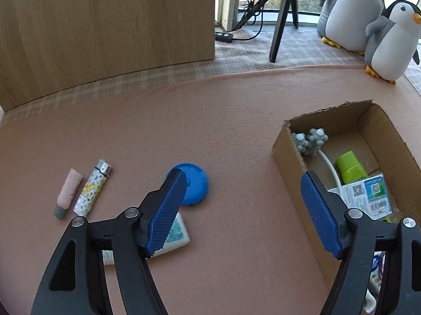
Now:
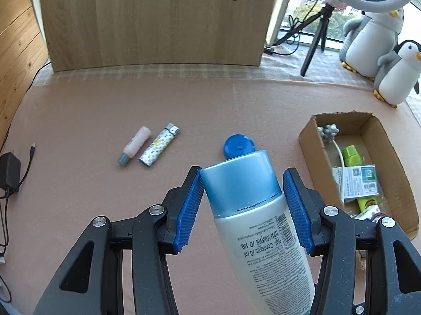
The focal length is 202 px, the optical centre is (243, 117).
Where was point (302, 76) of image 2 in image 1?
[272, 63]
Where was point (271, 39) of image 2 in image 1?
[229, 24]
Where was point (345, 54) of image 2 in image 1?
[324, 28]
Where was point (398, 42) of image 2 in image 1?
[385, 5]
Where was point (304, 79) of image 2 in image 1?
[274, 66]
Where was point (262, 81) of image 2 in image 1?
[216, 79]
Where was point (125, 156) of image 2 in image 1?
[59, 209]
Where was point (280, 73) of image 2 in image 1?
[242, 64]
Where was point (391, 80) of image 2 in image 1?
[386, 51]
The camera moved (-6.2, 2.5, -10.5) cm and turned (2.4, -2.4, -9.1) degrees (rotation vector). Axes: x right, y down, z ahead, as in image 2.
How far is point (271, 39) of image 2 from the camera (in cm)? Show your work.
Same point in image 1: (229, 24)
Lens distortion: too large to triangulate
Depth ≈ 54.6 cm
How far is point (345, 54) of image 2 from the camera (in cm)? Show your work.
Same point in image 1: (324, 28)
Lens distortion: too large to triangulate
Depth ≈ 56.9 cm
